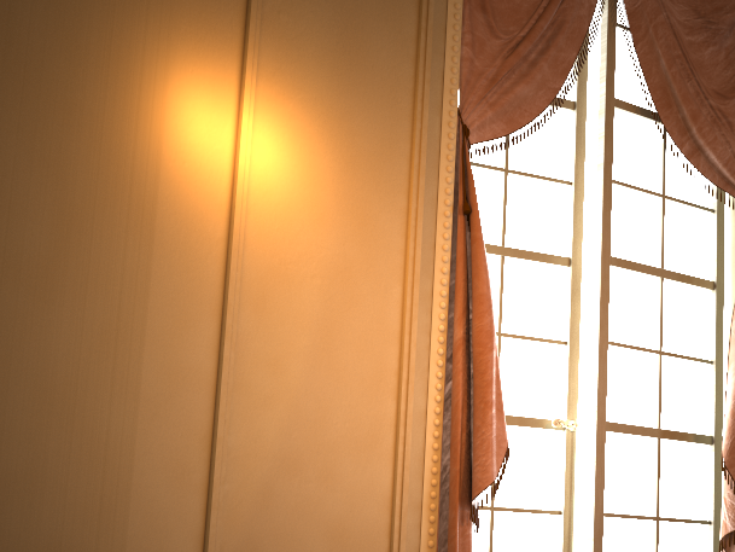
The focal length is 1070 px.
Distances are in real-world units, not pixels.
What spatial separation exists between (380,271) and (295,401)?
537mm

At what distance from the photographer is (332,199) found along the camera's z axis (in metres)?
3.34

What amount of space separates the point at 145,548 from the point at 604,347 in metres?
1.88

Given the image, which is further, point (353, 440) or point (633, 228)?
point (633, 228)

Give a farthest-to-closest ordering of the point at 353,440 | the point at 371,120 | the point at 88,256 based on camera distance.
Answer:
the point at 371,120 → the point at 353,440 → the point at 88,256

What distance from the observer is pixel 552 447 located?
385cm

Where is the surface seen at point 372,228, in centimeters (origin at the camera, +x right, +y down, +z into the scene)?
(2, -15, 342)

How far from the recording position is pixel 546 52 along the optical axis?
389cm

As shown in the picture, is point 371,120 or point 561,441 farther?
point 561,441

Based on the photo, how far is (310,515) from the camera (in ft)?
10.2

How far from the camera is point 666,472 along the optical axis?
3927mm

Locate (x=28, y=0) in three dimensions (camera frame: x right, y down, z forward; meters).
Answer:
(-0.79, -0.64, 2.67)

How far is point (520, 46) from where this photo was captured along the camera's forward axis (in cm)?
380

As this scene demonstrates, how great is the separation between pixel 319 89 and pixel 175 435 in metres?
1.18

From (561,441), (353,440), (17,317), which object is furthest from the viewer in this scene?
(561,441)

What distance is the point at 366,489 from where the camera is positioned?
10.6 ft

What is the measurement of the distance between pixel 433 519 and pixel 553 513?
25.5 inches

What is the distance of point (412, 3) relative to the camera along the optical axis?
368 centimetres

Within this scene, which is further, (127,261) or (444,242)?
(444,242)

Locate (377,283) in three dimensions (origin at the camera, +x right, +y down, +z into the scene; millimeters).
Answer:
(31, 24, 3395)

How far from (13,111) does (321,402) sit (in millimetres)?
1179

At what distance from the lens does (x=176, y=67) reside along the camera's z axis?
3.01 m

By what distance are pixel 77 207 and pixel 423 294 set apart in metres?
1.20
